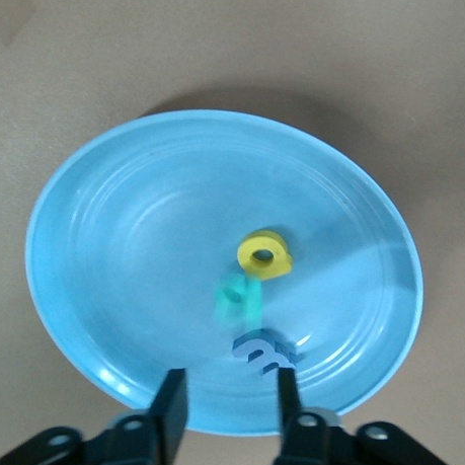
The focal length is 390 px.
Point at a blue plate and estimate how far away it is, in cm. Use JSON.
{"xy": [121, 258], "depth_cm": 20.9}
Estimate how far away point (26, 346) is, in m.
0.259
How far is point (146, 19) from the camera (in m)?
0.158
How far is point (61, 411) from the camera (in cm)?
29.0
